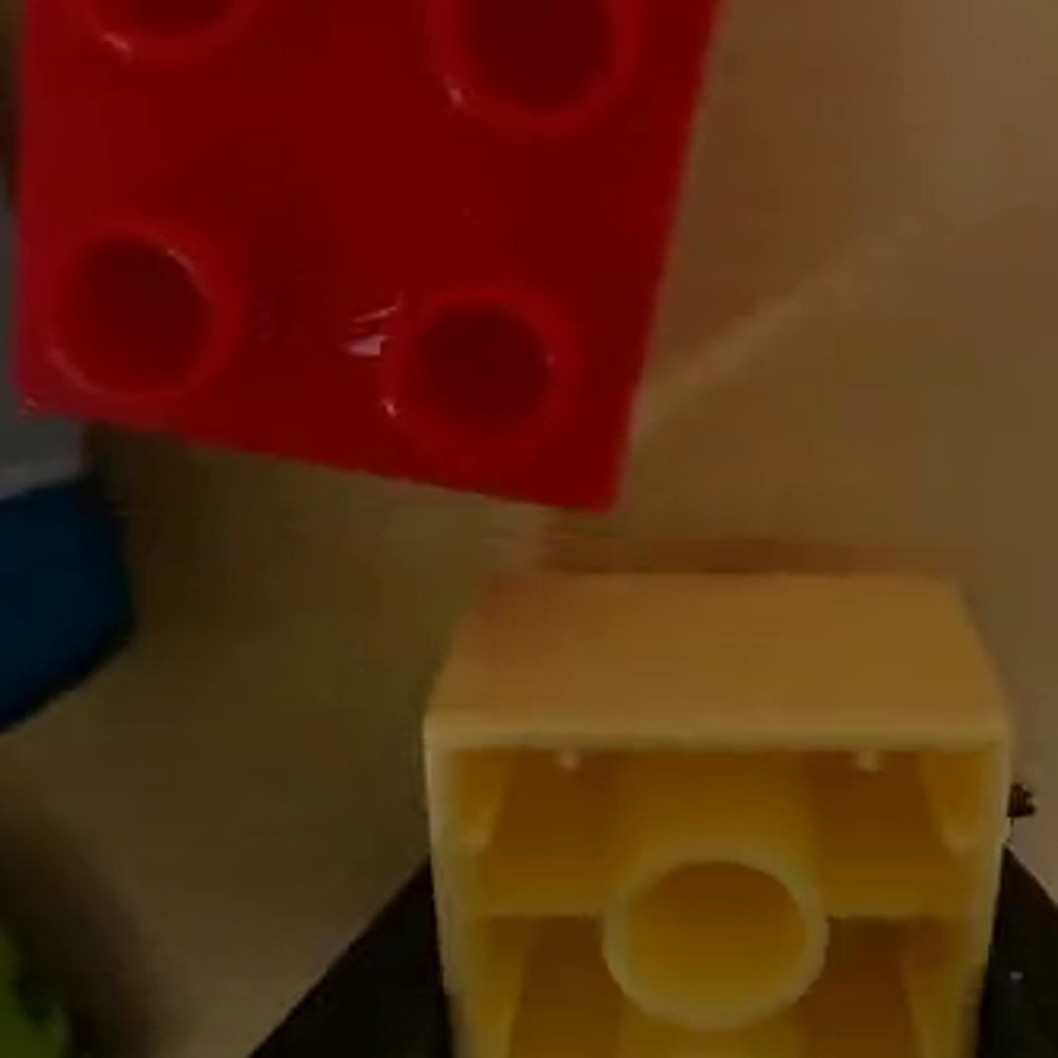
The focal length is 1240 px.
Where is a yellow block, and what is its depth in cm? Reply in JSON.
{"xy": [717, 898], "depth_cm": 7.6}
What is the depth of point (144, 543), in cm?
8.7
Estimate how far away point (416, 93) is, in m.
0.057
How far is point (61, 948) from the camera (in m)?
0.098
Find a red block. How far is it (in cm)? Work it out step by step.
Position in the image: (384, 90)
Endpoints: (22, 73), (697, 94)
Span in pixels = √((697 − 22)² + (94 − 73)²) = 675 px
Physical span ≈ 3.1 cm
Depth = focal length × physical span ÷ span in pixels = 1240 × 3.1 ÷ 675 = 5.7 cm
